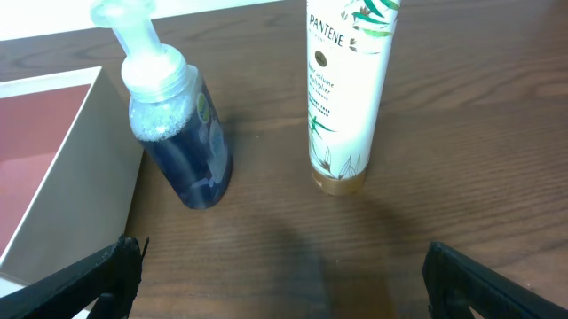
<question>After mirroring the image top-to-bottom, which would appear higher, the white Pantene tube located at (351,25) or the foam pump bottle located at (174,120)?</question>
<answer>The foam pump bottle.</answer>
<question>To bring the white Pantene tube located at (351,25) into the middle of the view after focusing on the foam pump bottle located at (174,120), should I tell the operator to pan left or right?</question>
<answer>Right.</answer>
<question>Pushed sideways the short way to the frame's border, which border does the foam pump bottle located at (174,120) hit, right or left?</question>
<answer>Left.</answer>
